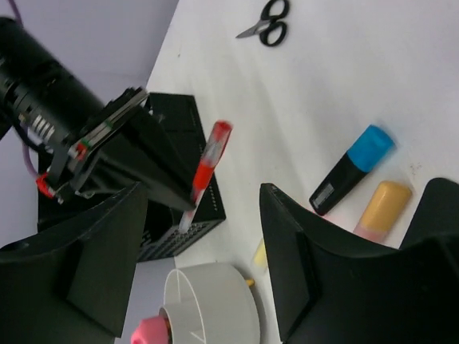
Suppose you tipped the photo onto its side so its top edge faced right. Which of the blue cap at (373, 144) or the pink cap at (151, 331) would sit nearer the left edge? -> the pink cap
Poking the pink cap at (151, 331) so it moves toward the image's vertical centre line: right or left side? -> left
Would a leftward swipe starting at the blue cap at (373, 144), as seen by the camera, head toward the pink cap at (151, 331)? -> yes
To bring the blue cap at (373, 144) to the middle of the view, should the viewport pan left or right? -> right
